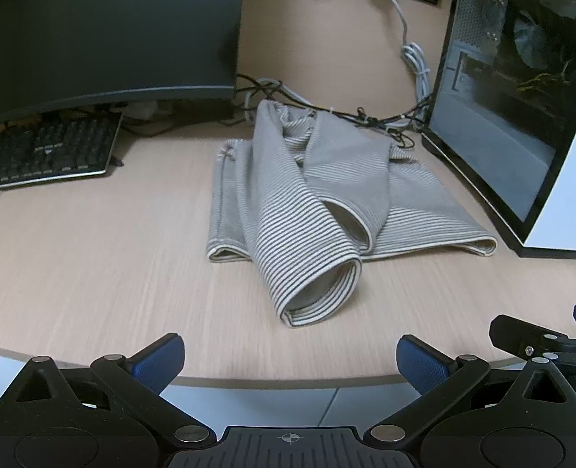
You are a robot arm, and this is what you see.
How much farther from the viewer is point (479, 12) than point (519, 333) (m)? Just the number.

0.255

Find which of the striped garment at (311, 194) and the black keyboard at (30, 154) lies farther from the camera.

black keyboard

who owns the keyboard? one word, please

unknown

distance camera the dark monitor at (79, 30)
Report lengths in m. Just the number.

0.332

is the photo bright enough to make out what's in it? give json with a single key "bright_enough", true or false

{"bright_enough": true}

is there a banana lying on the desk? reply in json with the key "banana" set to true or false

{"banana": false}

